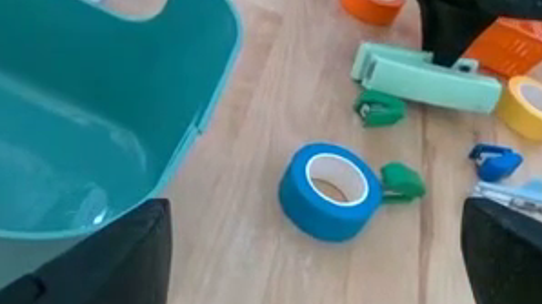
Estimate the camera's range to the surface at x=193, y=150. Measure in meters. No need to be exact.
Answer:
0.38 m.
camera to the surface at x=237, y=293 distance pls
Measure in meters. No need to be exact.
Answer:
0.32 m.
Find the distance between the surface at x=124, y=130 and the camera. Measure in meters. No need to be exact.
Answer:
0.36 m.
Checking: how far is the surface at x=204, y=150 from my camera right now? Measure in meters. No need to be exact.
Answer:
0.38 m.
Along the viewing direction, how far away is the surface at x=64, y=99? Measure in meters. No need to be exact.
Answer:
0.36 m.
